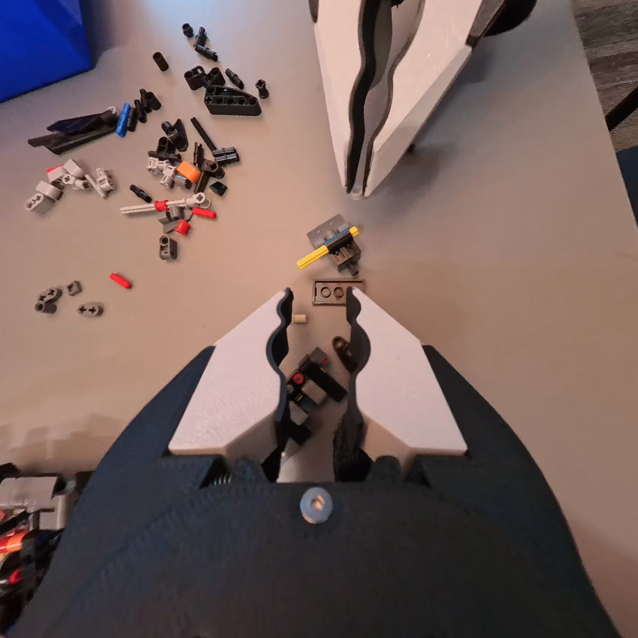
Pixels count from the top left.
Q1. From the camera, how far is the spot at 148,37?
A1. The estimated depth of the spot at 148,37 from the camera is 20.9 cm.

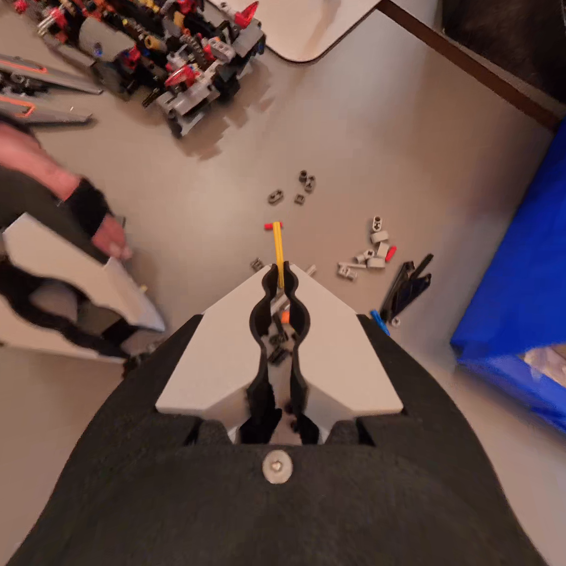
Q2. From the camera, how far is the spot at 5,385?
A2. The estimated depth of the spot at 5,385 from the camera is 18.8 cm.

